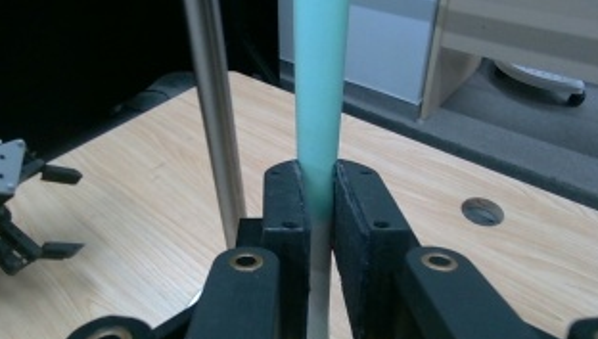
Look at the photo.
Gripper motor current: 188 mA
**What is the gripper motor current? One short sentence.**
The gripper motor current is 188 mA.

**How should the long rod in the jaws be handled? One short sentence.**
Keep a firm, steady grip and move it slowly so it doesn't swing into the metal pole.

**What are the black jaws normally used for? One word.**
Gripping

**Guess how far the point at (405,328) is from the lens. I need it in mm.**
about 75 mm

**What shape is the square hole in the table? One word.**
Round

